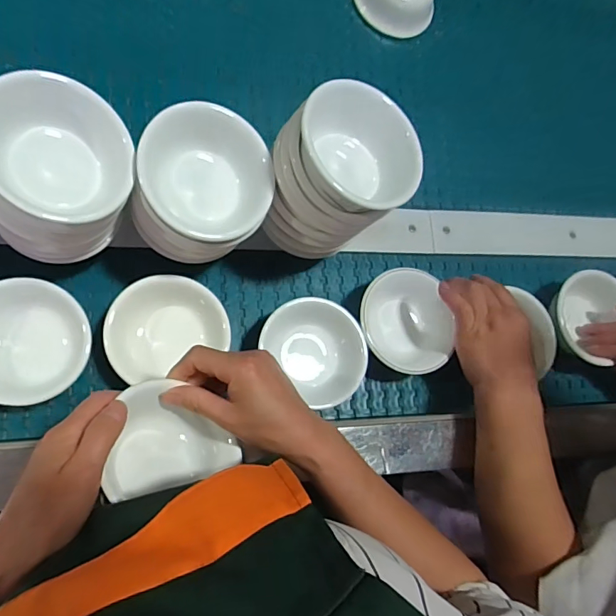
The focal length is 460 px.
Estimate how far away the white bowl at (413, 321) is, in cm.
51.1
